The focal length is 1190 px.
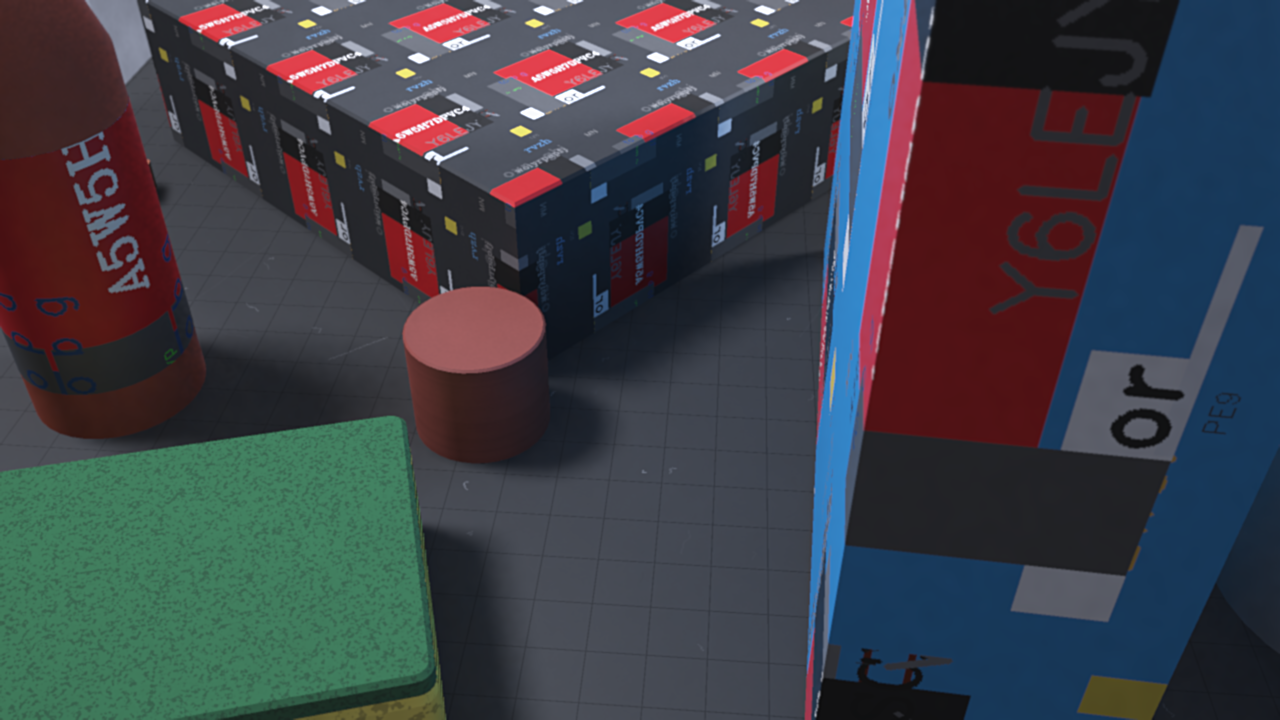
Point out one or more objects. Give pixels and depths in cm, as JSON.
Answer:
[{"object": "cylinder", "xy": [478, 373], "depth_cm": 28.1}]

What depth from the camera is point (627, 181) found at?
12.66 inches

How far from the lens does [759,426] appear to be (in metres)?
0.312

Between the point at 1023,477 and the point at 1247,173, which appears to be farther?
the point at 1023,477

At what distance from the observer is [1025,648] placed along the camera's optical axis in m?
0.191

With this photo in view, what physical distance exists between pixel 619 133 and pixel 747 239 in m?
0.074

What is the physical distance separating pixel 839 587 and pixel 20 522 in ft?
0.532

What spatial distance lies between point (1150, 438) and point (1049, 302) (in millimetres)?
27

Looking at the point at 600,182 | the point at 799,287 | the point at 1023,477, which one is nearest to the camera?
the point at 1023,477

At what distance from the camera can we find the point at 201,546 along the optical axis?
0.760 ft

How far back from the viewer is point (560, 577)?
0.890ft

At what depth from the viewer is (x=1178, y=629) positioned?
0.600 ft

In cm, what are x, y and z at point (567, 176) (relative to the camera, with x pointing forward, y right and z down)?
(30.4, -1.9, -4.7)

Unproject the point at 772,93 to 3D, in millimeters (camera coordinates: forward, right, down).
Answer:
(354, 39, -79)

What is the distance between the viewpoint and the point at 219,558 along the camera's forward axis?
9.03 inches

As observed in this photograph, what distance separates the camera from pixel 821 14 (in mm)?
385

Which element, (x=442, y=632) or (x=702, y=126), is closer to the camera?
(x=442, y=632)

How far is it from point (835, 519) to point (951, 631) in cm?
2.8
